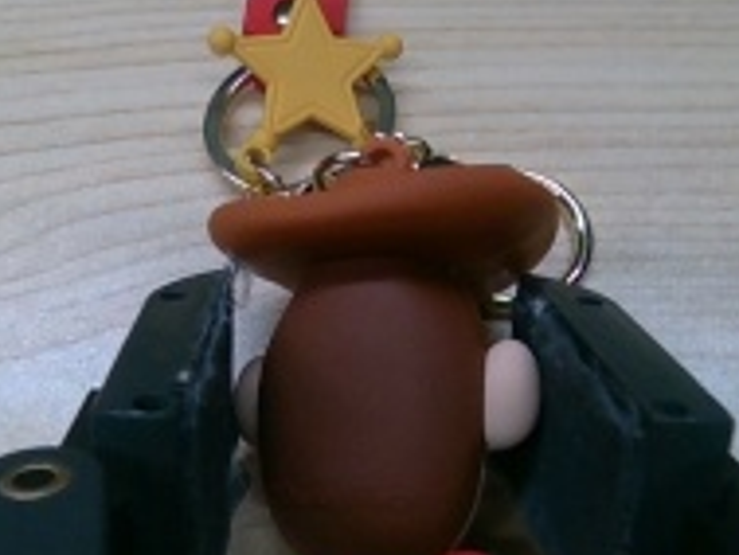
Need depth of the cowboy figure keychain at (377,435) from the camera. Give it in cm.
Roughly 7.8 cm from the viewpoint.
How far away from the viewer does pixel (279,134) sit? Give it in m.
The depth is 0.135 m.
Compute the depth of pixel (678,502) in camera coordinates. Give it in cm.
7.1 cm or so.
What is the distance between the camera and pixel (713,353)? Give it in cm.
11.8 cm, roughly.
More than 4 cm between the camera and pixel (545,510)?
Yes
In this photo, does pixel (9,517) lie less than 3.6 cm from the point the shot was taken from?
No
